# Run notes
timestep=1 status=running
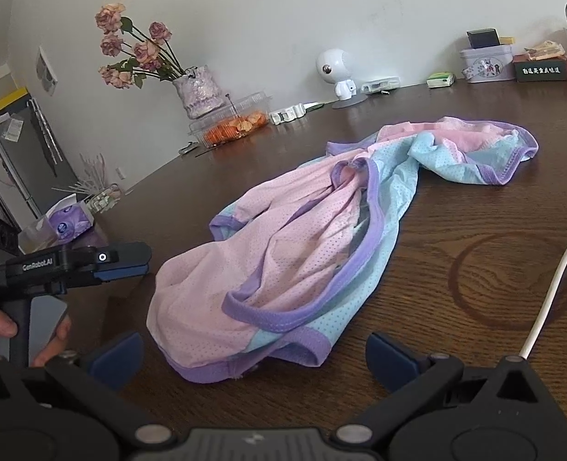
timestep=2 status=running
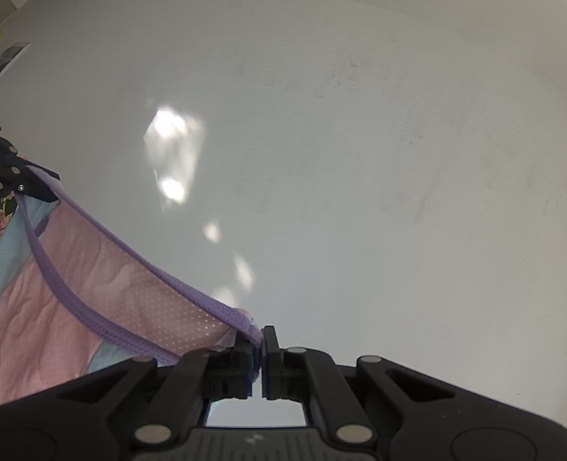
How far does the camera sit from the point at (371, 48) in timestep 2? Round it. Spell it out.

one hundred one centimetres

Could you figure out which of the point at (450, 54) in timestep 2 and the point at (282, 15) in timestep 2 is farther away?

the point at (282, 15) in timestep 2

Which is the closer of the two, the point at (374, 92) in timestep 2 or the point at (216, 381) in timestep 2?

the point at (216, 381) in timestep 2

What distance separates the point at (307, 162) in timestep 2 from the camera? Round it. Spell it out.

eighty-six centimetres

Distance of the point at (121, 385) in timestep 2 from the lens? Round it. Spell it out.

seven centimetres

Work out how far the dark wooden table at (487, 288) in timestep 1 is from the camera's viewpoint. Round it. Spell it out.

fifteen centimetres

